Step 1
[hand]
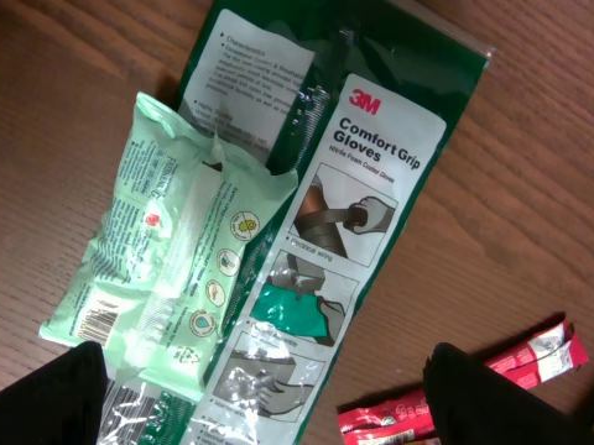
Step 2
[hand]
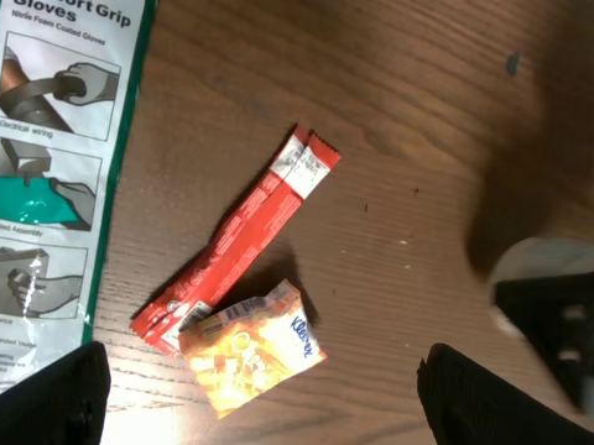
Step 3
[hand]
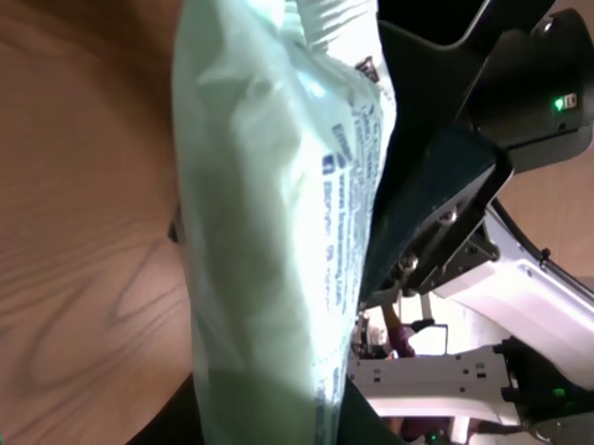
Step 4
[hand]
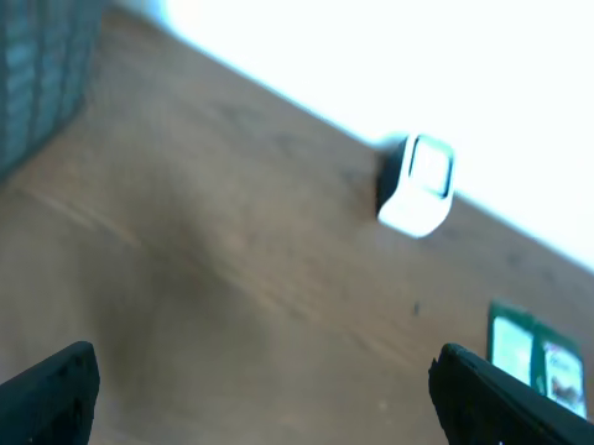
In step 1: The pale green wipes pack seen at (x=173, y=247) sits 17.6 cm from the camera.
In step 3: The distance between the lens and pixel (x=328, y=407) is 6.6 cm.
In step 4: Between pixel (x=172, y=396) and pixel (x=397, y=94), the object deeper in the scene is pixel (x=397, y=94).
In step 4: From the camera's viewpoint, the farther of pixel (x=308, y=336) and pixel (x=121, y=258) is pixel (x=308, y=336).
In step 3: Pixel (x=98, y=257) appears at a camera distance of 33.6 cm.
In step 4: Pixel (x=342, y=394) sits 42.2 cm from the camera.
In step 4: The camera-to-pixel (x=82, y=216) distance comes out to 38.1 cm.
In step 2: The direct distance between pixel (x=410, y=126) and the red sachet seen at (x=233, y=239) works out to 13.6 cm.
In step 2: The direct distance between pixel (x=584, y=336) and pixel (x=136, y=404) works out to 24.2 cm.
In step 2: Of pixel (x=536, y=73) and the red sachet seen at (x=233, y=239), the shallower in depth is the red sachet seen at (x=233, y=239).
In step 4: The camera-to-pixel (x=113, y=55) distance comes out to 51.6 cm.
